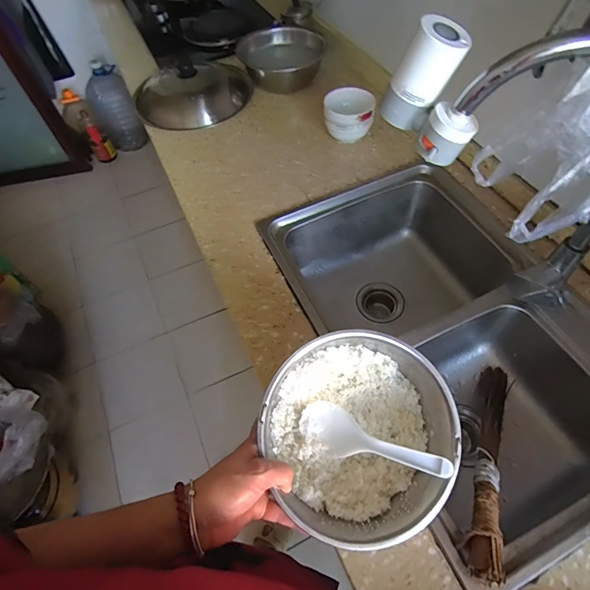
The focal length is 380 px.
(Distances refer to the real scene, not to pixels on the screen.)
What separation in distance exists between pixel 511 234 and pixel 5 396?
134.4 cm

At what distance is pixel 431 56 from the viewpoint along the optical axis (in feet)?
1.412

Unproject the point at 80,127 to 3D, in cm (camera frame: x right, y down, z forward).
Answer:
(-134.1, -104.2, 235.6)

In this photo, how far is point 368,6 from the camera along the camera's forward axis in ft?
5.863

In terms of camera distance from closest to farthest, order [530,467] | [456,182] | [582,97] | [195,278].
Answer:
1. [582,97]
2. [530,467]
3. [456,182]
4. [195,278]

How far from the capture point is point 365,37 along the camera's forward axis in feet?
6.120

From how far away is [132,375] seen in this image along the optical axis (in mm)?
1596

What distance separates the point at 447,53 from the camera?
427 mm

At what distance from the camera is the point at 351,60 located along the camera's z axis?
1.125 metres

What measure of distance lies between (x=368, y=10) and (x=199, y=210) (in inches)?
63.73

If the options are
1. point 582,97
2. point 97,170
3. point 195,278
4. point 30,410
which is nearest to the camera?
point 582,97

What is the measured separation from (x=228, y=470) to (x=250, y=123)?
0.911 metres

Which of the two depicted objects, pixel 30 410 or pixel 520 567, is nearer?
pixel 520 567

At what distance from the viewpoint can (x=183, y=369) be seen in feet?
5.310

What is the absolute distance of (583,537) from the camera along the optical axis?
1.520ft

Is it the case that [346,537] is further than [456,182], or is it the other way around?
[456,182]

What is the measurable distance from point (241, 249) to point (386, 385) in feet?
1.350

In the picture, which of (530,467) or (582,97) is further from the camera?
(530,467)

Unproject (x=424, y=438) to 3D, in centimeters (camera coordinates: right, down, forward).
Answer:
(15.4, 17.1, 45.0)

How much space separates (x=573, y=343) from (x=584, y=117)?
16.23 inches

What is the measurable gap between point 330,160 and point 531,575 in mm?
827

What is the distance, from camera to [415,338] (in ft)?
2.073

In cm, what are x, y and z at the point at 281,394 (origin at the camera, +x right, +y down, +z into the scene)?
(-1.7, 13.0, 49.0)
